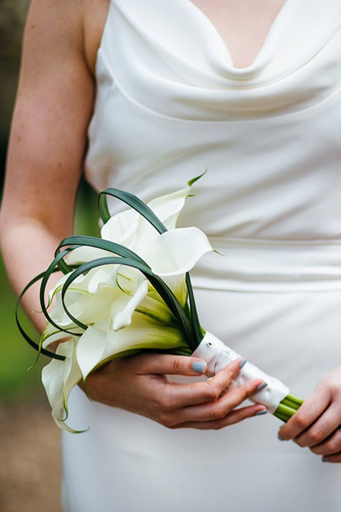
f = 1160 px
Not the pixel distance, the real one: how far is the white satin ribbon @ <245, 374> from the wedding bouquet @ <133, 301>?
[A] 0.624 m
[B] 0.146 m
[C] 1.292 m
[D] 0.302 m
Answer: B
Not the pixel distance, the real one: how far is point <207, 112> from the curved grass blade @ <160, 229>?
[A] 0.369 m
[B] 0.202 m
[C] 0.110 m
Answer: B
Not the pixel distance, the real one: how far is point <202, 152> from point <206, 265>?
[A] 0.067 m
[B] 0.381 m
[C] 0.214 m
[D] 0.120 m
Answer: D
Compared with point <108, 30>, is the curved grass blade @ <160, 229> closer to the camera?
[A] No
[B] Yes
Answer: B
